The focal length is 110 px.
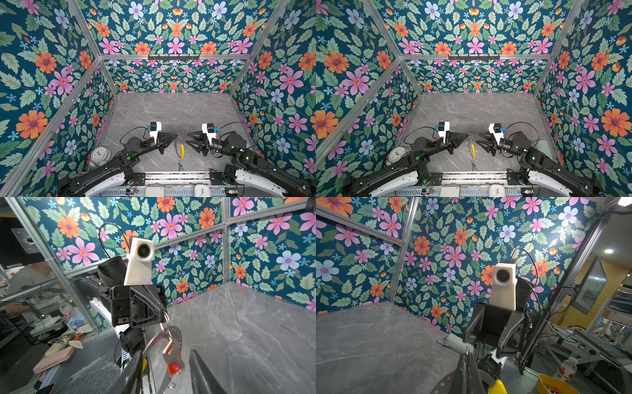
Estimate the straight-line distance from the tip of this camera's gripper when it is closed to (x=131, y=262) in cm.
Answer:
14.5

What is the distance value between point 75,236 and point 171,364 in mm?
715

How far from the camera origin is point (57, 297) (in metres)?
0.663

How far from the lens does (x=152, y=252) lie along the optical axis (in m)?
0.183

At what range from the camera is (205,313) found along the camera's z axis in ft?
2.070

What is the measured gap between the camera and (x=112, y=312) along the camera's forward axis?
0.178 m

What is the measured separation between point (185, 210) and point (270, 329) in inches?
28.12

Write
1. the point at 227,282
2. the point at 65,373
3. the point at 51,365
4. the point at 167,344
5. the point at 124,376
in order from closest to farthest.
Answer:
the point at 124,376 < the point at 167,344 < the point at 65,373 < the point at 51,365 < the point at 227,282

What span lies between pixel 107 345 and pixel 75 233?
22.35 inches

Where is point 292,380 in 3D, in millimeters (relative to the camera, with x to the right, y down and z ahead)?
(356, 234, 310)

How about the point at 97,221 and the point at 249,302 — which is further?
the point at 249,302

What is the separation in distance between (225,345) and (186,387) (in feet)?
0.697

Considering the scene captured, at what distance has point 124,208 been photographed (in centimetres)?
58.0

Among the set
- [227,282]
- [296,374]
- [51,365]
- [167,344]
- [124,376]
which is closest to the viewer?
[124,376]

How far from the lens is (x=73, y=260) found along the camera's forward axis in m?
0.583

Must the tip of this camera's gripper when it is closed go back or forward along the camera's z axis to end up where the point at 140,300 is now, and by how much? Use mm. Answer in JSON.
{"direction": "forward", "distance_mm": 81}

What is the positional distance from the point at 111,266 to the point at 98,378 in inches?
18.84

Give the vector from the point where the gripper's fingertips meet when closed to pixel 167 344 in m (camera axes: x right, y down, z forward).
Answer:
(0.003, 0.005, 0.031)

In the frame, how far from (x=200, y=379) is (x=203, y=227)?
0.839m

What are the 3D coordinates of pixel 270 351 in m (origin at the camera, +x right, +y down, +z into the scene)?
(0.362, 0.195, 0.384)

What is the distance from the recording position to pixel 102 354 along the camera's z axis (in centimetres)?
56.6

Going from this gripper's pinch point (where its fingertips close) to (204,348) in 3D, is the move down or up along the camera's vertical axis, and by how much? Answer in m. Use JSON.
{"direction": "down", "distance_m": 0.169}

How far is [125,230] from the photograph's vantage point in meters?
0.612

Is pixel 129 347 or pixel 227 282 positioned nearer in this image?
pixel 129 347

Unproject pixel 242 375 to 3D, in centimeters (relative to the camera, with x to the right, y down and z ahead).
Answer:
(24.0, 24.8, 35.0)

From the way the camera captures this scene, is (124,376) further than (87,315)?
No

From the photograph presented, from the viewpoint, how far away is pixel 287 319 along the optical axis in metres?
0.468
